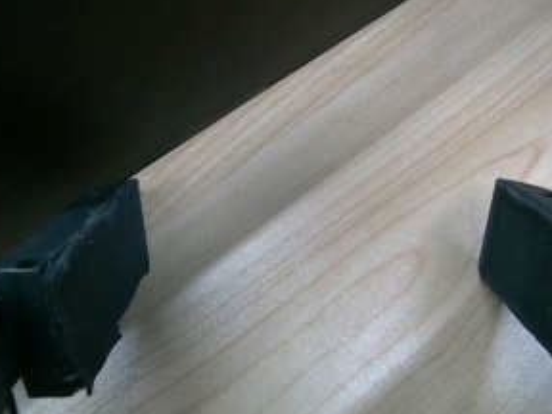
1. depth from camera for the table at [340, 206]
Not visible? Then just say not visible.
10.7 cm.
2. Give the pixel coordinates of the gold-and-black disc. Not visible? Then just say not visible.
not visible
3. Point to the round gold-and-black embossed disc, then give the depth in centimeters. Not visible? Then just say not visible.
not visible
